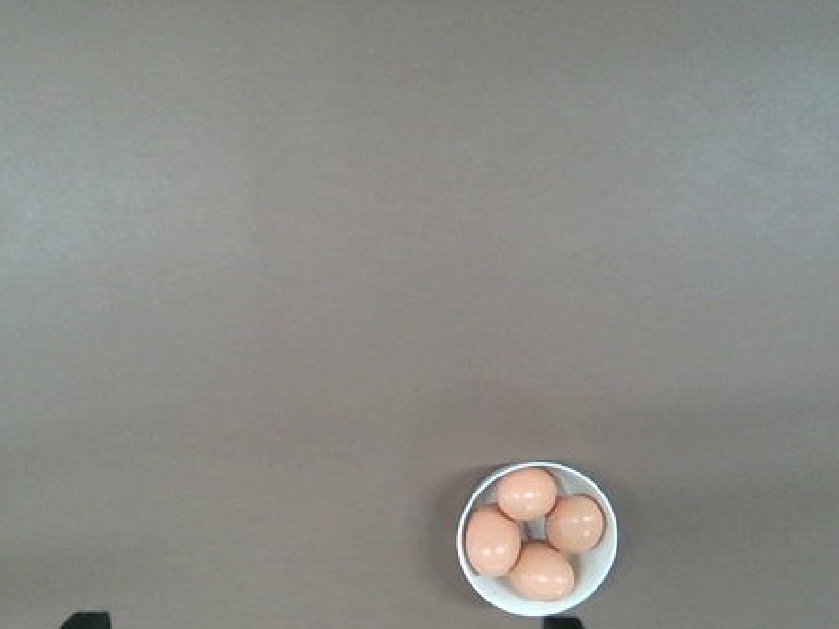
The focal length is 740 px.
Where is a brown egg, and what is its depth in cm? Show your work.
Position in the image: (542, 575)
Edges: (518, 561), (573, 590)
Span in pixels = sqrt((573 - 518)^2 + (590 - 561)^2) = 62 px
Physical span: about 4.5 cm
Distance = focal length * physical span / span in pixels = 740 * 4.5 / 62 = 53.7 cm
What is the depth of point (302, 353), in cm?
56.4
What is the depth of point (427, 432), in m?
0.57
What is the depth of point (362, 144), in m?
0.54
